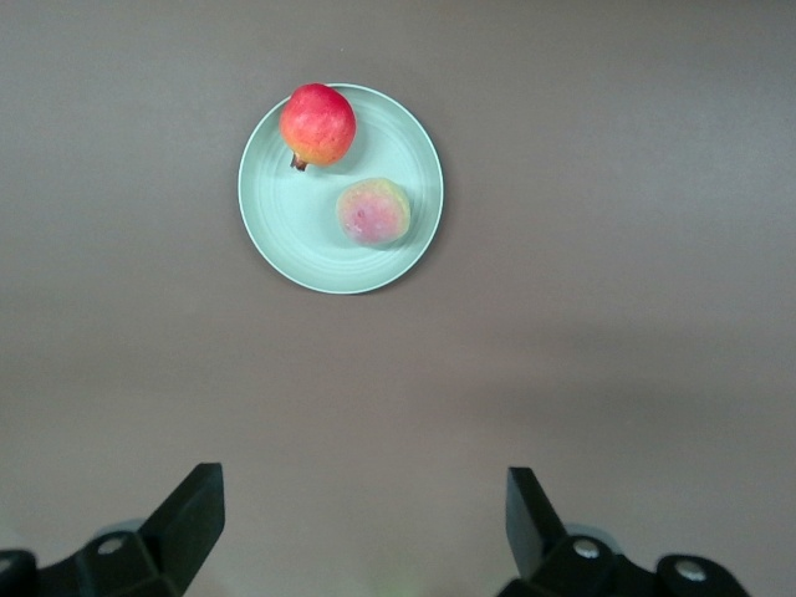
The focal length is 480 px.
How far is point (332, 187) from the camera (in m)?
0.548
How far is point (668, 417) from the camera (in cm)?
58.3
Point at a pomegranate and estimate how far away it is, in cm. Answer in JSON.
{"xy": [316, 121], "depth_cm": 46.9}
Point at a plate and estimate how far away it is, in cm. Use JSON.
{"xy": [289, 204], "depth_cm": 55.2}
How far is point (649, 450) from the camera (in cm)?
59.1
